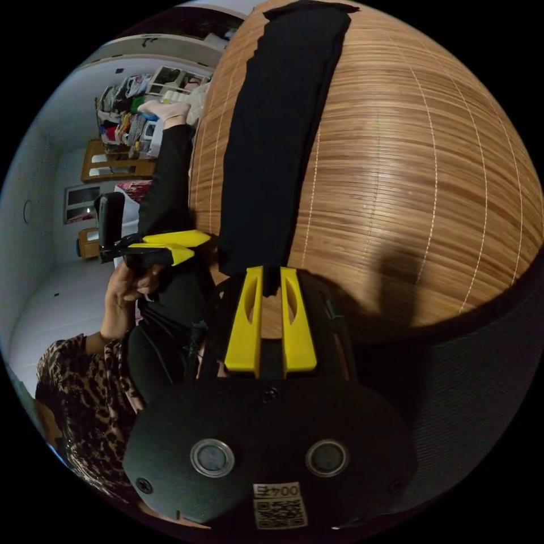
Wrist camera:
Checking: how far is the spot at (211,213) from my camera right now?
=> 285 millimetres
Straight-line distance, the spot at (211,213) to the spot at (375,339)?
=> 335 millimetres
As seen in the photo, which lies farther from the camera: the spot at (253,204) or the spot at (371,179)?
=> the spot at (253,204)
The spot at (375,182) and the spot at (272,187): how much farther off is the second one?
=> 64 millimetres
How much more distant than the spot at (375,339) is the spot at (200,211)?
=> 167 millimetres
